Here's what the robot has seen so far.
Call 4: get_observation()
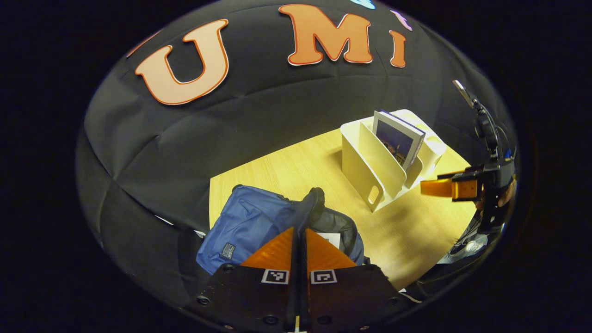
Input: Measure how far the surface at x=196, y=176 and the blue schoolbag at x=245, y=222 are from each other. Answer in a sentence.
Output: In the real scene, the surface at x=196, y=176 and the blue schoolbag at x=245, y=222 are separated by 41.7 cm, point to point.
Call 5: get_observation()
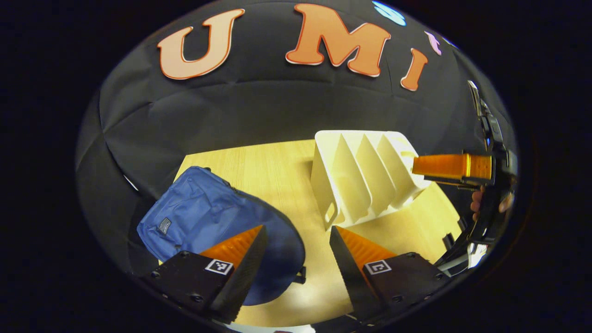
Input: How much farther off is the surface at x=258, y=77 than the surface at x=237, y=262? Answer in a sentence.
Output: Taking the surface at x=237, y=262 as the reference, the surface at x=258, y=77 is farther away by 31.7 cm.
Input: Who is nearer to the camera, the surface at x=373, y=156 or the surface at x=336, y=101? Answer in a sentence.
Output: Comparing the surface at x=373, y=156 with the surface at x=336, y=101, the nearer to the camera is the surface at x=373, y=156.
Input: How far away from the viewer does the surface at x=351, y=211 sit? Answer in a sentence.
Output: Seen from the camera, the surface at x=351, y=211 lies at a depth of 41.9 cm.
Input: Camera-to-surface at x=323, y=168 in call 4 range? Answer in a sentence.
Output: The depth at the surface at x=323, y=168 in call 4 is 57.9 cm.
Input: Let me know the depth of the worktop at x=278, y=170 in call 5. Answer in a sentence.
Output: The range from the camera to the worktop at x=278, y=170 in call 5 is 55.4 cm.
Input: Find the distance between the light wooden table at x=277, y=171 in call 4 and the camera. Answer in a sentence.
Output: Looking through the camera, the light wooden table at x=277, y=171 in call 4 is about 60.8 cm away.
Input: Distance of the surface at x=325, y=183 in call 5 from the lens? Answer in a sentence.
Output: Measured from the camera, the surface at x=325, y=183 in call 5 is 36.6 cm away.
